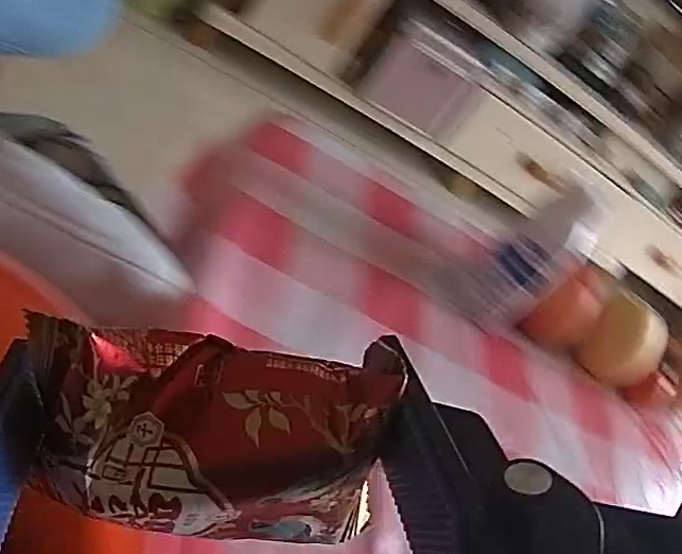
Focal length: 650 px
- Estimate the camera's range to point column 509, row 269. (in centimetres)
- ~47.1 cm
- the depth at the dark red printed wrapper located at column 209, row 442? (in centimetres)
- ~9.6 cm
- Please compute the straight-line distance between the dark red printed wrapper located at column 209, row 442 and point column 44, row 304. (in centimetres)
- ~15.9 cm
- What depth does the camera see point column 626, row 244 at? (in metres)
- ~1.751 m
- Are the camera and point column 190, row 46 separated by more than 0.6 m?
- yes
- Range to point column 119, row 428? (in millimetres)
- ~93 mm
